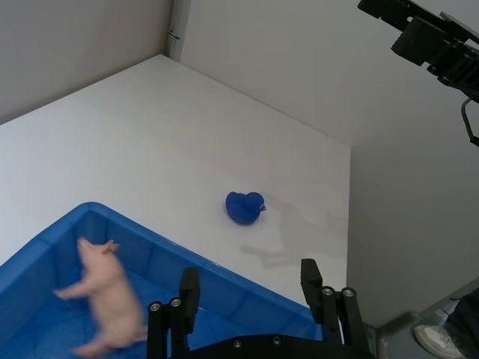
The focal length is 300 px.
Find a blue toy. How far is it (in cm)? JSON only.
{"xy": [245, 207], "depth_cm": 38.2}
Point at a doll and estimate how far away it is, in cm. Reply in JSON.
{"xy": [107, 295], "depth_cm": 24.5}
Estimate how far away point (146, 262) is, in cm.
27.5
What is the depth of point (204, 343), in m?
0.27
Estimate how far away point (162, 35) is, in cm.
65.6
